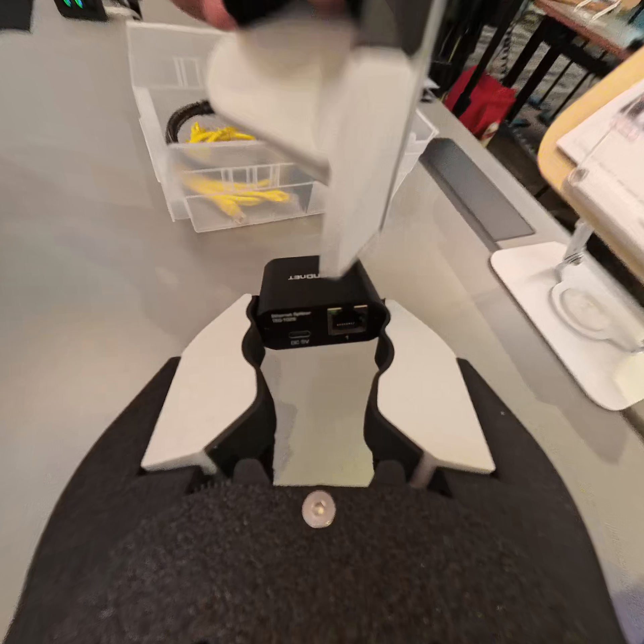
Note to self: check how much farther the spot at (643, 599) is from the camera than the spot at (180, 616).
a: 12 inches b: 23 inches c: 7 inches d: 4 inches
c
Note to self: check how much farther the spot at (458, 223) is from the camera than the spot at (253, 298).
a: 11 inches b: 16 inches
a
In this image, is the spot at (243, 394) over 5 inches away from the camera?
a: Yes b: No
b
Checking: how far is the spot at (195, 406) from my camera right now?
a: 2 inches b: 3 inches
b
